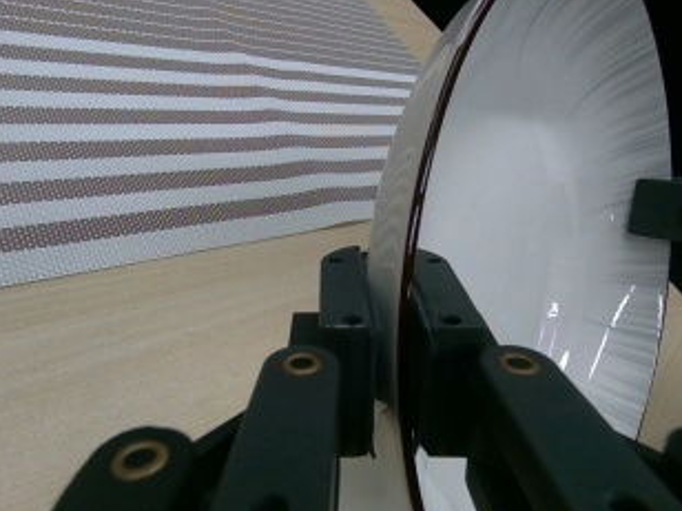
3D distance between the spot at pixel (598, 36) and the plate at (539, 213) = 63 mm
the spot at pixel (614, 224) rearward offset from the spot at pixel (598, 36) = 39 mm
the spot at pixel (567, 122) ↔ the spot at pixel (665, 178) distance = 55 mm
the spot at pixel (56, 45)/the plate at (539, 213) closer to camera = the plate at (539, 213)
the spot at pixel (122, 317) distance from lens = 184 mm
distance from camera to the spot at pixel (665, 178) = 195 mm
